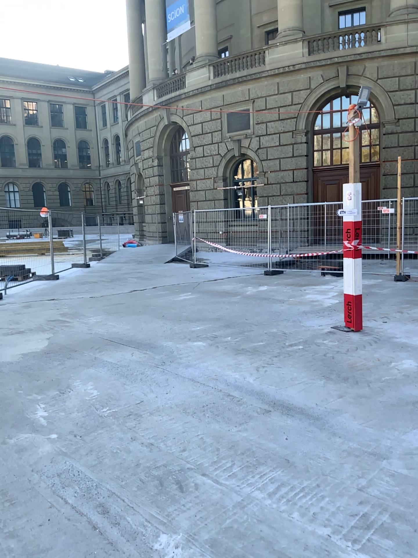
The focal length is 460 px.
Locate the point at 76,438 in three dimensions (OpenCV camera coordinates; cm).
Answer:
(-97, 121, 339)

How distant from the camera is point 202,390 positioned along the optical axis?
430 centimetres

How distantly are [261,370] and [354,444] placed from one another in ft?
5.37

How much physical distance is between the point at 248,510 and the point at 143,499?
23.5 inches

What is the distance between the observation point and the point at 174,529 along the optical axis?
2.38m

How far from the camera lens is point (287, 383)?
441 cm

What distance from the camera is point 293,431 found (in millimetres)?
3434

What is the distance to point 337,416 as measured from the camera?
3680mm

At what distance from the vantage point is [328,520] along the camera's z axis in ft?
7.97

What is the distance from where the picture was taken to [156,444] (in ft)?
10.7

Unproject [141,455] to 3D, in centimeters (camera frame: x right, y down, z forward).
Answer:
(-45, 123, 313)

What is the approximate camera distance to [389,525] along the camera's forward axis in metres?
2.39

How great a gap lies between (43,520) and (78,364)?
258 cm

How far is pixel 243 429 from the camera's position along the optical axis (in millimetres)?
3488

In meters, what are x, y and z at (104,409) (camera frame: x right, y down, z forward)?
(-0.87, 1.15, 3.88)
